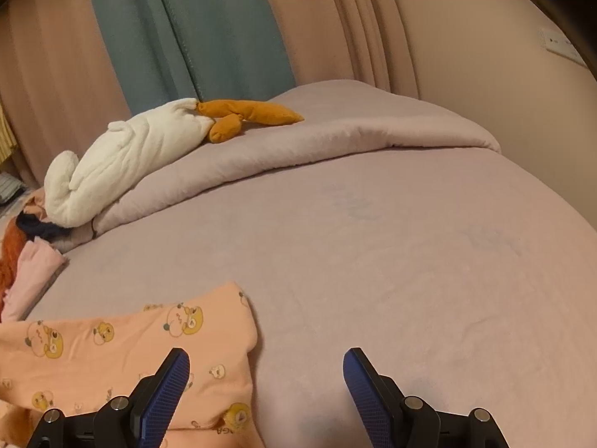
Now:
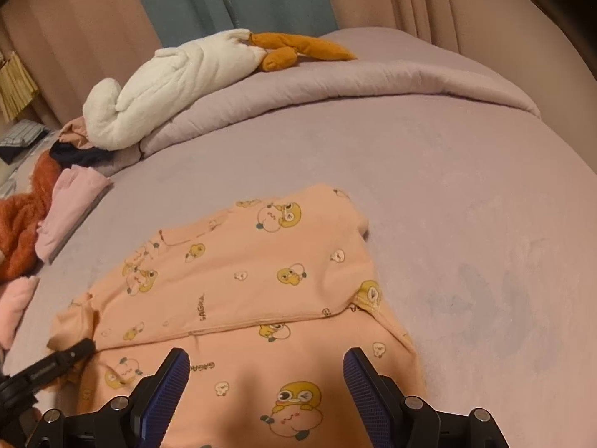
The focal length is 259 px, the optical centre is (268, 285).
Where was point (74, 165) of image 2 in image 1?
[36, 237]
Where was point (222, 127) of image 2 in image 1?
[161, 209]
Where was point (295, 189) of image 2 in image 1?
[199, 291]
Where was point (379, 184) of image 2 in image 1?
[279, 282]
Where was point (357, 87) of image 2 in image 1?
[290, 157]
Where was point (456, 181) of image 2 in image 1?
[373, 265]
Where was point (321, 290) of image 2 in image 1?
[191, 410]
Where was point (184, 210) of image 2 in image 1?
[111, 306]
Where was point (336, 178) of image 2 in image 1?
[238, 277]
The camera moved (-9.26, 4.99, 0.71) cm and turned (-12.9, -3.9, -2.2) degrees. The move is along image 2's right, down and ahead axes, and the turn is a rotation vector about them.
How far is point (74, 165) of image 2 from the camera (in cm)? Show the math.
In image 1: (36, 237)
Lens distortion: too large to triangulate
Estimated depth ≈ 48.8 cm
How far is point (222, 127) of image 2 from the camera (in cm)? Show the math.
In image 1: (161, 209)
Lens distortion: too large to triangulate
Estimated depth ≈ 47.4 cm
